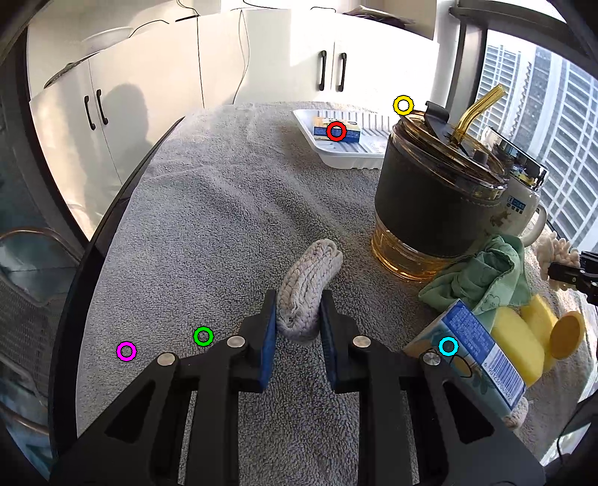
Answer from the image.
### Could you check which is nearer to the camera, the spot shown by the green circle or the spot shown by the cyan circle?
the spot shown by the cyan circle

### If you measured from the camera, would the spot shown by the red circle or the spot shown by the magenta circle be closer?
the spot shown by the magenta circle

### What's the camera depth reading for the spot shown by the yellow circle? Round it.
0.64 metres

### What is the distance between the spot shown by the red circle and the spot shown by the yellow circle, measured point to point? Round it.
0.53 metres

